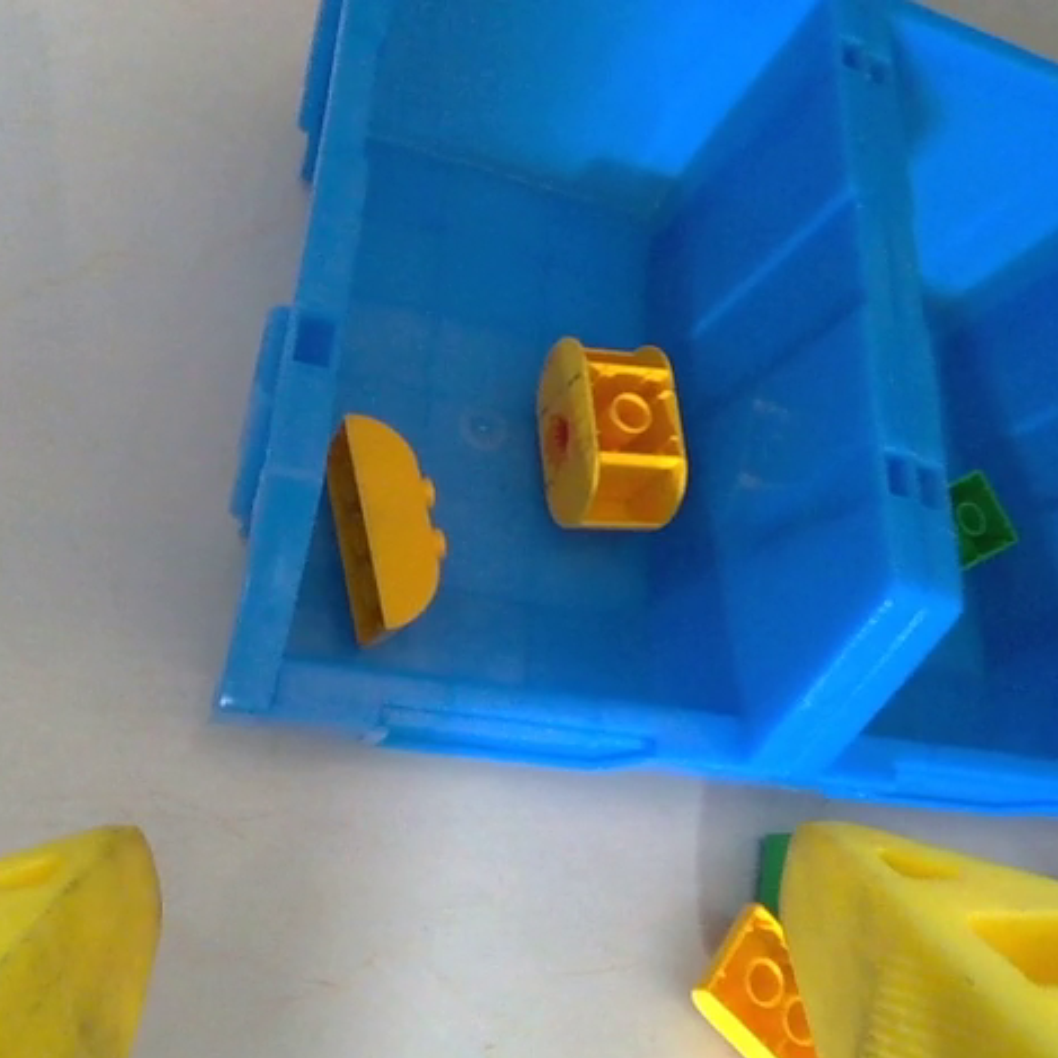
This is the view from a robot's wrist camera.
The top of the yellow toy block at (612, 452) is 4.9 cm above the table.
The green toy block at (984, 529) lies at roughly 34.0 cm from the camera.
